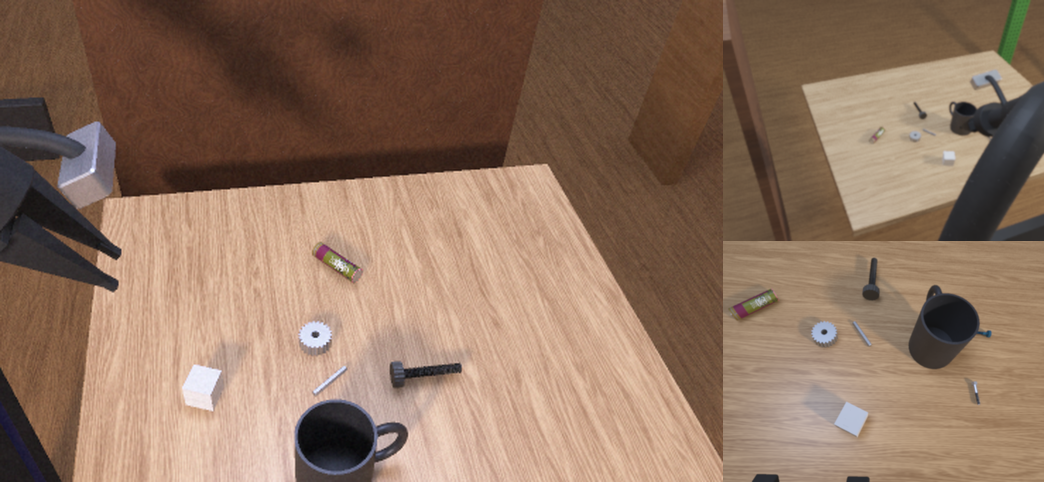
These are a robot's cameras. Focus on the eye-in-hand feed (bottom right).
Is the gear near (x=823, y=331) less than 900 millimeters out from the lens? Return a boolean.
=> True
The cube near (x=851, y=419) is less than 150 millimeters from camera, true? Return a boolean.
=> False
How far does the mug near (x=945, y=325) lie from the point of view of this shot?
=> ~362 millimeters.
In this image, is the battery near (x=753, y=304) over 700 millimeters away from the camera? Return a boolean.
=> False
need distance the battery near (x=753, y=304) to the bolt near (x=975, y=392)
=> ~362 millimeters.
